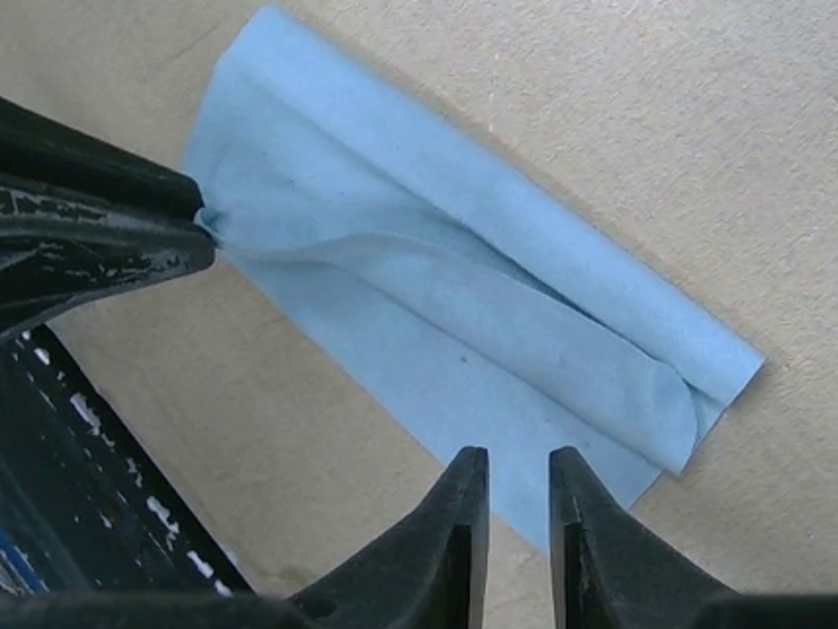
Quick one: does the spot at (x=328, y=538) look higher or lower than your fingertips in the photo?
lower
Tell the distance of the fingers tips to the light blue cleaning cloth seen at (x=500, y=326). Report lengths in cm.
3.6 centimeters
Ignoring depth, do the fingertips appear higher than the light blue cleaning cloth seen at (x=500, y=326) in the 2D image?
no
